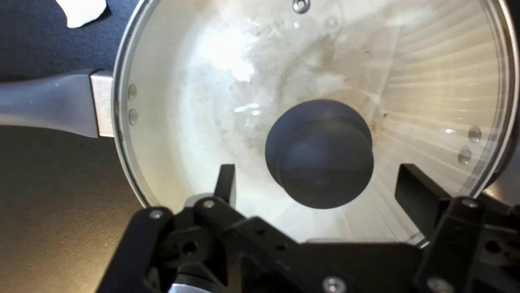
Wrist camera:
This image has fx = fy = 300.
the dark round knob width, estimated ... 61 millimeters.
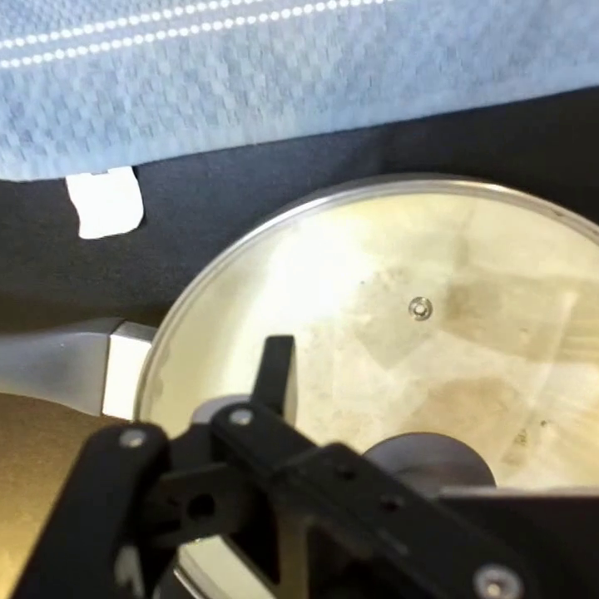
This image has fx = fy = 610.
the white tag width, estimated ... 37 millimeters.
